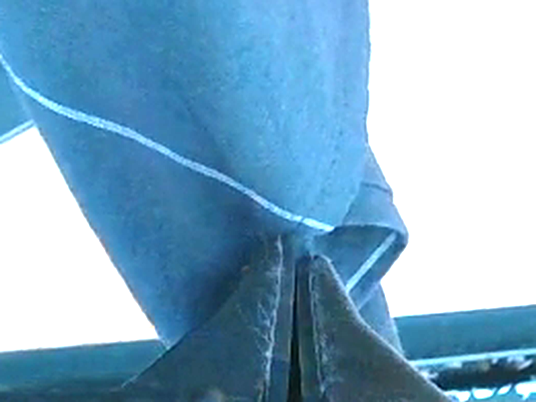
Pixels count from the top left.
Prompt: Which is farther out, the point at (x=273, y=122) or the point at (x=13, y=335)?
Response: the point at (x=13, y=335)

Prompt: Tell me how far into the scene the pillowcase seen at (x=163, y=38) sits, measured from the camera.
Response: roughly 13.9 centimetres

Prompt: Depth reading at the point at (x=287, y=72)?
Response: roughly 14.5 centimetres

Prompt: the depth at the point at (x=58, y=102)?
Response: roughly 14.3 centimetres

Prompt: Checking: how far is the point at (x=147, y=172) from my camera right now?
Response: roughly 14.2 centimetres

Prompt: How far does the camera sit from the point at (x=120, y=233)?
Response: roughly 14.5 centimetres

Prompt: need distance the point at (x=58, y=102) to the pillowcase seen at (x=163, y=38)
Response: roughly 2.2 centimetres

